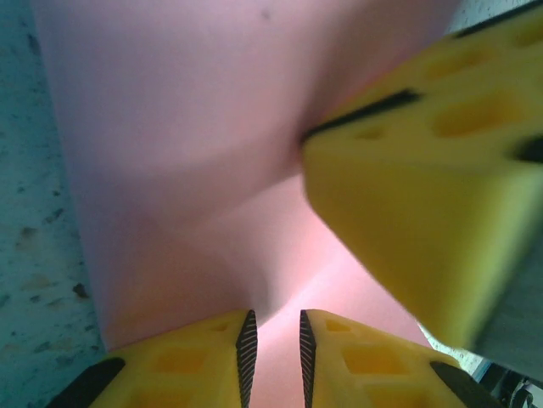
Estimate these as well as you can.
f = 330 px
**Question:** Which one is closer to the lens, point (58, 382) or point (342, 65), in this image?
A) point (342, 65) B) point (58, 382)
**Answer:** B)

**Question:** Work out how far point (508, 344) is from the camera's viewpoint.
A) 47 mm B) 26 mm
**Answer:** A)

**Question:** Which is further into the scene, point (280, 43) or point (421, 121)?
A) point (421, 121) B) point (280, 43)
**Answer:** B)

